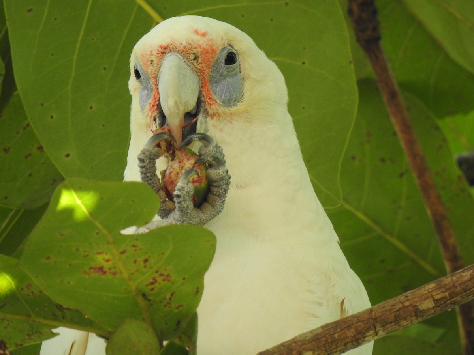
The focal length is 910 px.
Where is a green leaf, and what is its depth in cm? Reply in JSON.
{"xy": [118, 258], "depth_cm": 30.0}
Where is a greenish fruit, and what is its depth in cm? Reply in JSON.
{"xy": [177, 170], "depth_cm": 38.8}
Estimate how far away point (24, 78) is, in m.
0.435
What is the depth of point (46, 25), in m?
0.445
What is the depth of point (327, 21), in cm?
45.3
